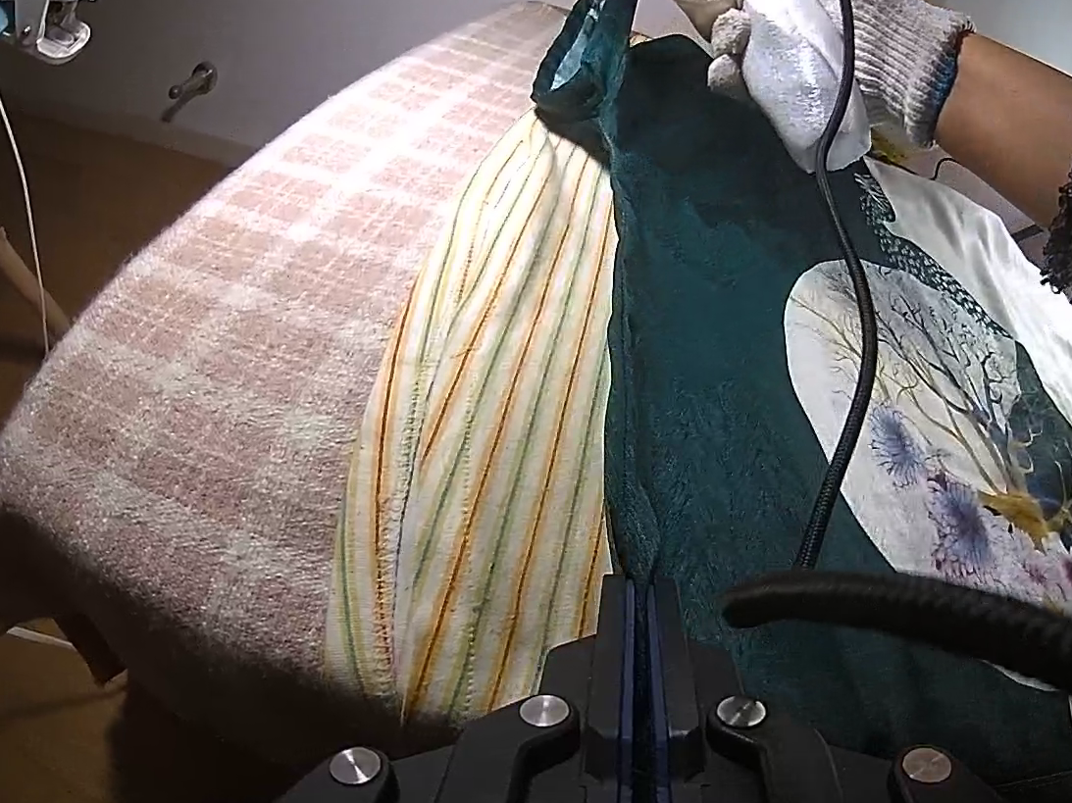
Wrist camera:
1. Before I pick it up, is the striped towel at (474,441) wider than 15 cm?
no
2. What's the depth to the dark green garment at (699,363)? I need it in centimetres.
23.1 cm
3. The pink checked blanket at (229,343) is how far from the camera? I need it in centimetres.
16.3 cm
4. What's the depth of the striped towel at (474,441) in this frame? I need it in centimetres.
17.4 cm
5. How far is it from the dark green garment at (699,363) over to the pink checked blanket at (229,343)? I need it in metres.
0.171 m
